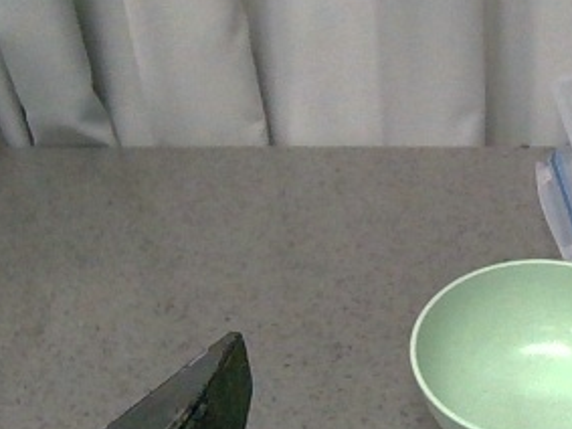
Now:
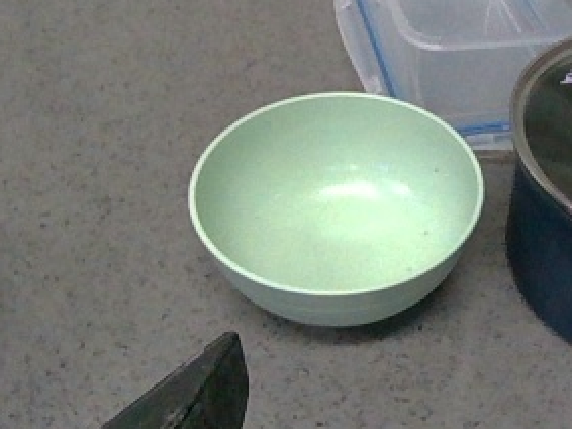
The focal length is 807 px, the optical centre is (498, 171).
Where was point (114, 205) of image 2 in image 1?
[343, 351]
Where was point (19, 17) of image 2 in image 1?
[276, 187]
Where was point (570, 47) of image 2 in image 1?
out of view
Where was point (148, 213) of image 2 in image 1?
[371, 360]
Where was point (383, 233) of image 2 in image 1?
out of view
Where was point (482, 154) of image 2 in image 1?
out of view
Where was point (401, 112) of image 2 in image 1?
out of view
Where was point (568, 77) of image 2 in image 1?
out of view
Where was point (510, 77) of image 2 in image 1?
out of view
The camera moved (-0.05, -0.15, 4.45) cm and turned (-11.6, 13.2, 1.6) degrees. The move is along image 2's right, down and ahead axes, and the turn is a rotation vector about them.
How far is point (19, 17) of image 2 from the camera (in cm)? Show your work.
In image 1: (276, 187)
Lens distortion: too large to triangulate
Depth by eye ≈ 54.3 cm
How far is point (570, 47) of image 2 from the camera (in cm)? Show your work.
In image 1: out of view, so can't triangulate
Depth by eye ≈ 40.9 cm
